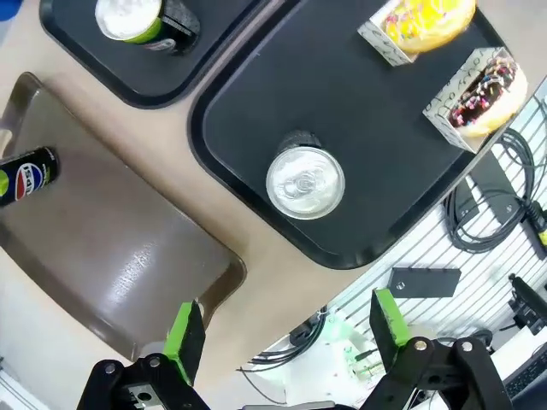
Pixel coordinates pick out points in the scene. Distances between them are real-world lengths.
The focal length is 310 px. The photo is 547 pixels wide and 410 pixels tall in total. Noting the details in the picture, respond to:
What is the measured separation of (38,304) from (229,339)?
0.367 m

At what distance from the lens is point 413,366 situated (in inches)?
3.32

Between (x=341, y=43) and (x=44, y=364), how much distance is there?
2.753ft

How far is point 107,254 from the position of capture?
374 mm

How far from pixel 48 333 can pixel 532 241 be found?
1023 millimetres

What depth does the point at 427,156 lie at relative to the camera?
31.1cm

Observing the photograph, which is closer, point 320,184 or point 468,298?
point 320,184

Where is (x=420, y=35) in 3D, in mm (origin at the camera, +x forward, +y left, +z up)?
(196, -115, 136)

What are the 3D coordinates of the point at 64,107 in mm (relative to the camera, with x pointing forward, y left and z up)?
(301, 254, 124)

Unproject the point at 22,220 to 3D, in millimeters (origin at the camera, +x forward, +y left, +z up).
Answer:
(364, 386, -18)

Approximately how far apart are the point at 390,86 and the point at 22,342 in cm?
84.7

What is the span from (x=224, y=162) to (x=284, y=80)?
106mm

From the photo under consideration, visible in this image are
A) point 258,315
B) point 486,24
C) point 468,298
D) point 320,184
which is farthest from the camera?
point 468,298

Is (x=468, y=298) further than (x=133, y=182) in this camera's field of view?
Yes

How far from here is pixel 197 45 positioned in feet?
0.912

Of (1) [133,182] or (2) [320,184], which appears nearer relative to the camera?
(2) [320,184]

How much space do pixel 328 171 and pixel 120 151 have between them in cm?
24.7

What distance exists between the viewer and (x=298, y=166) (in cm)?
20.7

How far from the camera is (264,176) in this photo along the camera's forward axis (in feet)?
1.073

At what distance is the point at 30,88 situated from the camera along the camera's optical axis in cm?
28.7

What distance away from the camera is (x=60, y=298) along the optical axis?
0.394m

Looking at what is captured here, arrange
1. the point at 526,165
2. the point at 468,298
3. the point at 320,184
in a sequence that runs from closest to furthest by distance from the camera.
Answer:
the point at 320,184 < the point at 526,165 < the point at 468,298

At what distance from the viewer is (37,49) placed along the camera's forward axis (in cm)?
27.6
